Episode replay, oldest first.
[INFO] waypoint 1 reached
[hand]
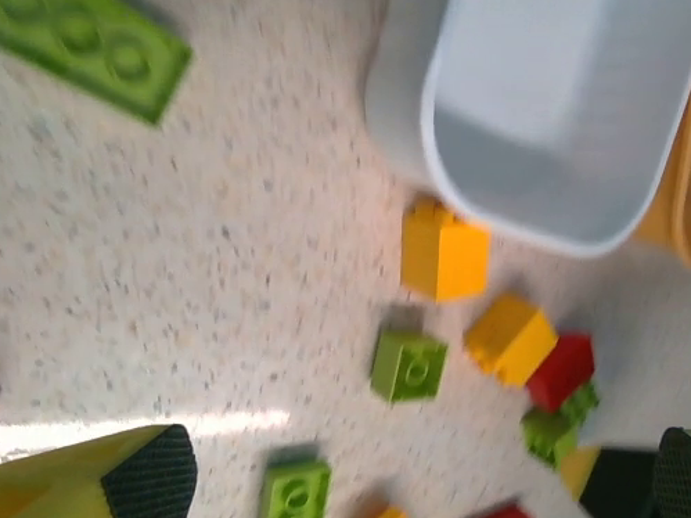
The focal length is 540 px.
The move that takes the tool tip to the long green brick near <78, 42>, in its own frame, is 11cm to the left, 6cm up and 11cm forward.
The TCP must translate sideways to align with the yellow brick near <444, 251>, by 1cm to the right.
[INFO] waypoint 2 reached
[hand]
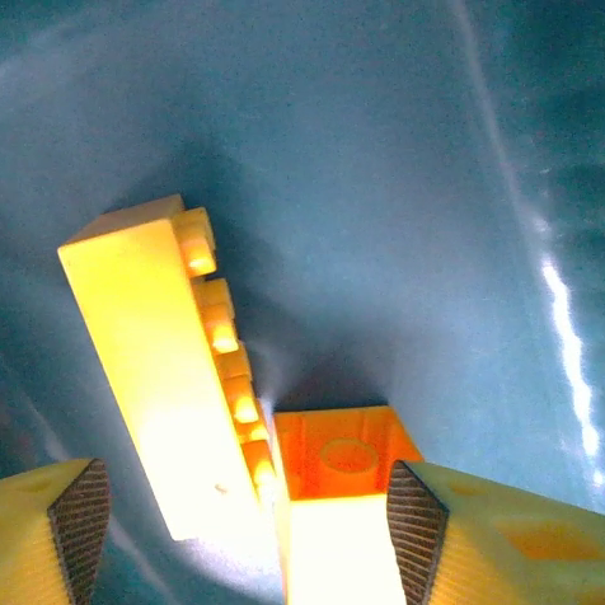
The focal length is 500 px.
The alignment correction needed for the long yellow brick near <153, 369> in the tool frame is 2cm to the left and 2cm up.
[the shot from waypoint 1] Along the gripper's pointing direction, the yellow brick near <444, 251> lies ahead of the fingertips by 16cm.
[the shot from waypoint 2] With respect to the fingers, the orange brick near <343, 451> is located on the right.
